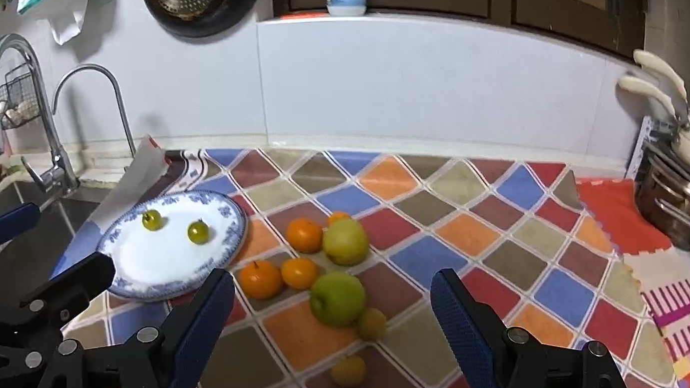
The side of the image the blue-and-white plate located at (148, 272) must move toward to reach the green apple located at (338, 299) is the right.
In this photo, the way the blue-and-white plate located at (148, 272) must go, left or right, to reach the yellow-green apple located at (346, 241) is right.
